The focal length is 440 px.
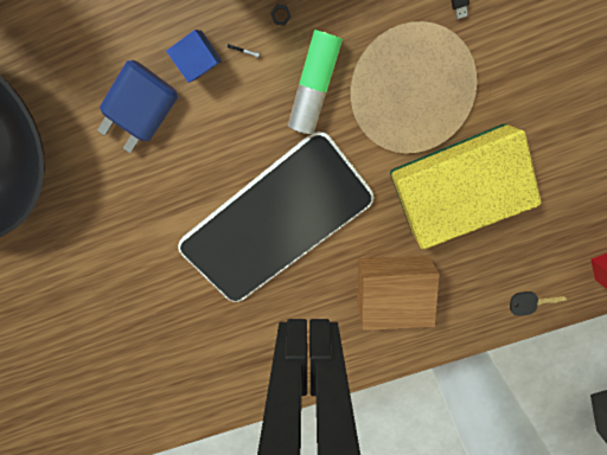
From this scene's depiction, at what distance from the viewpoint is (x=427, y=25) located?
0.320m

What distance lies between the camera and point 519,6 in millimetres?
320

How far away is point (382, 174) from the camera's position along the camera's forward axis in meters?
0.366

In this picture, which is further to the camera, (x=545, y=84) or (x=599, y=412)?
(x=599, y=412)

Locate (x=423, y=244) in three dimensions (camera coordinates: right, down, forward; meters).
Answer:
(0.096, 0.014, 0.356)

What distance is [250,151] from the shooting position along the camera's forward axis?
1.170ft

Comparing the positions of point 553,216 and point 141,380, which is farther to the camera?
point 141,380

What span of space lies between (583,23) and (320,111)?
0.202 meters

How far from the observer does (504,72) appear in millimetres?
337

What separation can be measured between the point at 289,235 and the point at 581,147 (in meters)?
0.248

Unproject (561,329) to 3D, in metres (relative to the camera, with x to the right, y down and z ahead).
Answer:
(0.890, 0.354, 1.533)

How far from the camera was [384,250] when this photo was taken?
393mm

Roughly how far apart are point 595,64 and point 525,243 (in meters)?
0.151

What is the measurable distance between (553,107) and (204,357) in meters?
0.377

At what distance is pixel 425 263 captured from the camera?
1.252ft

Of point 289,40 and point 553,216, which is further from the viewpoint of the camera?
point 553,216

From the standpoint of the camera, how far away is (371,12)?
0.319 meters

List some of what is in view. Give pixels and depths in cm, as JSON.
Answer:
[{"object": "block", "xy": [193, 56], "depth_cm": 30.5}, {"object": "sponge", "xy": [467, 185], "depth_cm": 33.7}, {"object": "charger", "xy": [136, 103], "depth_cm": 32.3}, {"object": "battery", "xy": [314, 82], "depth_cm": 31.7}, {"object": "phone", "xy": [278, 217], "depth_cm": 37.0}, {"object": "nut", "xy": [273, 14], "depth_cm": 31.2}]
